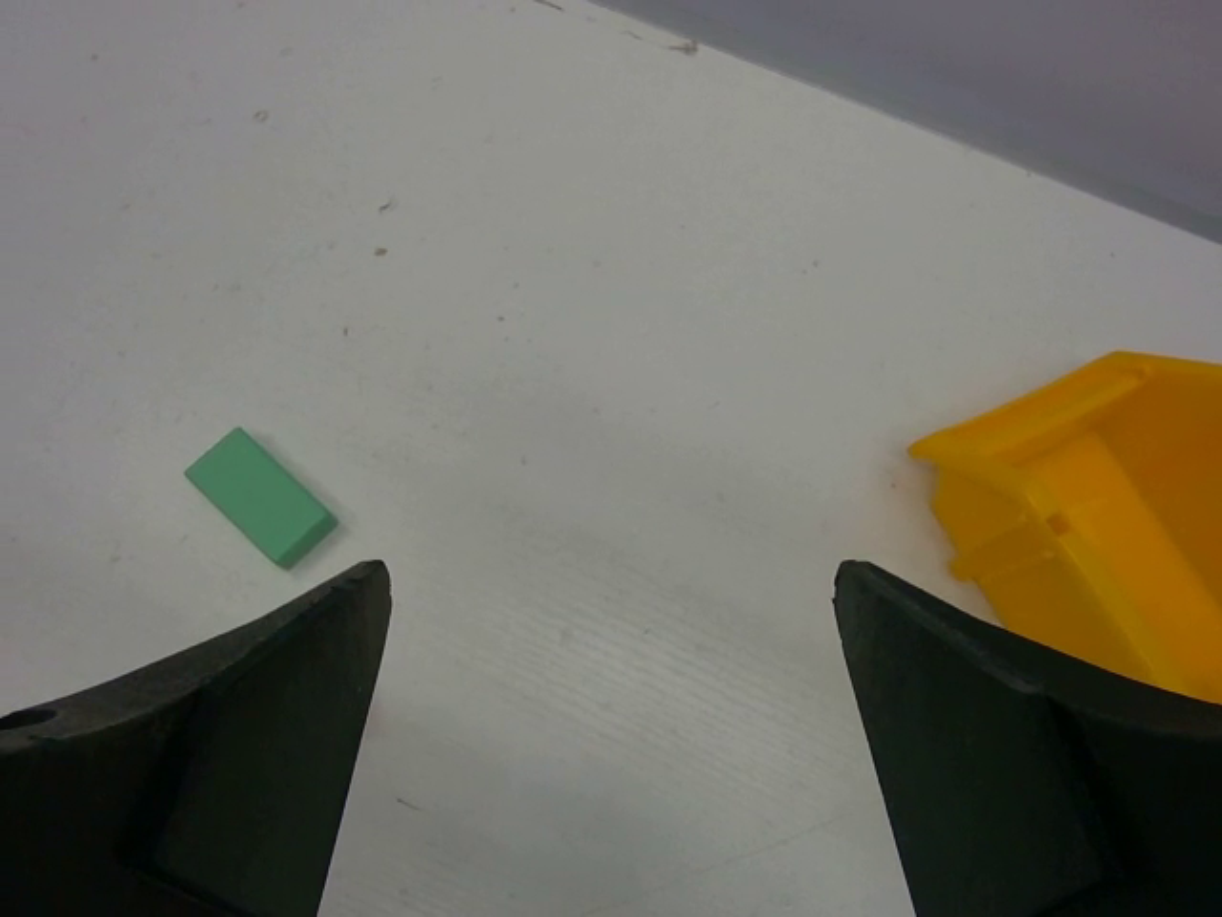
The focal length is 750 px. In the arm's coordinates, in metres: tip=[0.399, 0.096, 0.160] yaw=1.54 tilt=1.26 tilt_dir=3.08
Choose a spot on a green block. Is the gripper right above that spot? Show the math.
Green block: pixel (260, 497)
Where the gripper would land: (590, 666)
Error right in the image ≈ -0.137 m
Error up in the image ≈ 0.065 m
Image right, in the arm's axes = (cos(yaw), sin(yaw)) = (cos(1.54), sin(1.54)) = (0.031, 1.000)
Image up, in the arm's axes = (-sin(yaw), cos(yaw)) = (-1.000, 0.031)
Move = error right · image right + error up · image up = -0.137 · (0.031, 1.000) + 0.065 · (-1.000, 0.031) = (-0.069, -0.135) m
Goal = tip + move = (0.399, 0.096) + (-0.069, -0.135) = (0.330, -0.039) m
Length of the move = √((-0.069)² + (-0.135)²) = 0.152 m
Lined up (within 0.02 m)? 0.152 ≥ 0.02, so no
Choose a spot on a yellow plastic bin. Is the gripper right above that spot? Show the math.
Yellow plastic bin: pixel (1079, 495)
Where the gripper would land: (590, 666)
Error right in the image ≈ 0.230 m
Error up in the image ≈ 0.080 m
Image right, in the arm's axes = (cos(yaw), sin(yaw)) = (cos(1.54), sin(1.54)) = (0.031, 1.000)
Image up, in the arm's axes = (-sin(yaw), cos(yaw)) = (-1.000, 0.031)
Move = error right · image right + error up · image up = 0.230 · (0.031, 1.000) + 0.080 · (-1.000, 0.031) = (-0.073, 0.232) m
Goal = tip + move = (0.399, 0.096) + (-0.073, 0.232) = (0.326, 0.328) m
Length of the move = √((-0.073)² + 0.232²) = 0.243 m
Lined up (within 0.02 m)? 0.243 ≥ 0.02, so no
